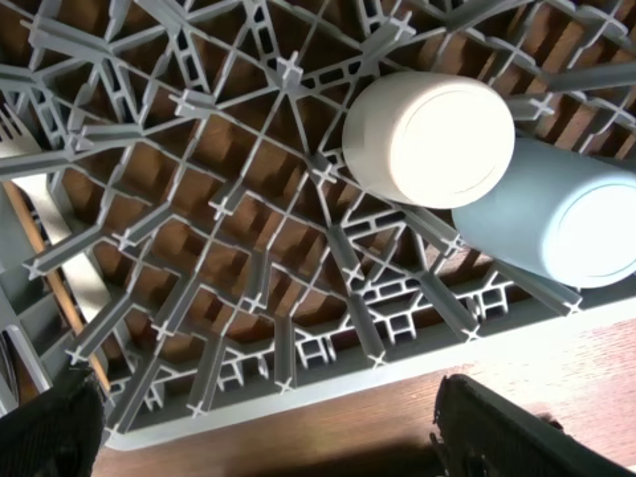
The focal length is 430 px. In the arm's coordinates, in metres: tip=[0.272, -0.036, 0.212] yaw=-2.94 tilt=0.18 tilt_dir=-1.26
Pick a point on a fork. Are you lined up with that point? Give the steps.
Fork: pixel (11, 138)
Spot straight below the gripper: (278, 217)
Gap right in the picture ~ -0.177 m
Gap up in the picture ~ 0.052 m
Picture right, in the arm's axes = (cos(yaw), sin(yaw)) = (cos(-2.94), sin(-2.94)) = (-0.980, -0.200)
Picture up, in the arm's axes = (-sin(yaw), cos(yaw)) = (0.200, -0.980)
Move = gap right * picture right + gap up * picture up = -0.177 * (-0.980, -0.200) + 0.052 * (0.200, -0.980) = (0.184, -0.016) m
Target = tip + move = (0.272, -0.036) + (0.184, -0.016) = (0.456, -0.052) m
Length of the move = sqrt(0.184**2 + (-0.016)**2) = 0.185 m
Lined up (within 0.02 m)? 0.185 >= 0.02, so no
